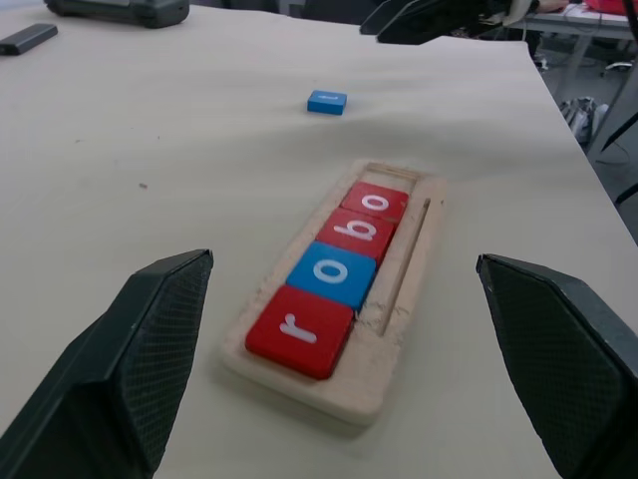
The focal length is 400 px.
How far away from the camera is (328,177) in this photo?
0.235 meters

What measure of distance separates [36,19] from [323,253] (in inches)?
23.40

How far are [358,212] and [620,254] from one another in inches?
5.25

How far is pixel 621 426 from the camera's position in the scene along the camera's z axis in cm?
5.9

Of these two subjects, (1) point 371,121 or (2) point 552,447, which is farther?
(1) point 371,121

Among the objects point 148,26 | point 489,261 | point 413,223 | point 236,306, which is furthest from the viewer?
point 148,26

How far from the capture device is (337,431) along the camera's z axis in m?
0.117

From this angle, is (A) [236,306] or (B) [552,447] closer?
(B) [552,447]

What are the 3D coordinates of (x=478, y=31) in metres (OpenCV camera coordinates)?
(0.118, -0.157, 0.289)

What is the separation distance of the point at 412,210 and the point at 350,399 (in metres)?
0.113

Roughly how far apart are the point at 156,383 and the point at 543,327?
0.072 m

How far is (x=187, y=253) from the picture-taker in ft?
0.310

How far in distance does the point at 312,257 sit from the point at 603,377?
0.372 ft

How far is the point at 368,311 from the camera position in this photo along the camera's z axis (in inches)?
5.71

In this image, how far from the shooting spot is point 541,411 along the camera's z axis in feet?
0.248

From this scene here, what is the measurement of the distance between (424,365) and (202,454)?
0.076 m

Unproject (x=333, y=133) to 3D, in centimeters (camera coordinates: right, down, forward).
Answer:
(1.0, -7.9, 28.5)

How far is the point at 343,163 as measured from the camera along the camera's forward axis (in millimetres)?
249

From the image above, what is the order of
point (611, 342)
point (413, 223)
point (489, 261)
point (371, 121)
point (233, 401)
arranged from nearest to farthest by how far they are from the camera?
point (611, 342) < point (489, 261) < point (233, 401) < point (413, 223) < point (371, 121)

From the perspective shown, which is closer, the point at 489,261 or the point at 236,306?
the point at 489,261

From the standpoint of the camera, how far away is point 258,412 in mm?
120

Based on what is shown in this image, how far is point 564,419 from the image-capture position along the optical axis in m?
0.069

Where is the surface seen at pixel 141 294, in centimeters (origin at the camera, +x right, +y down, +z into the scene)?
(-3.2, 1.0, 7.0)
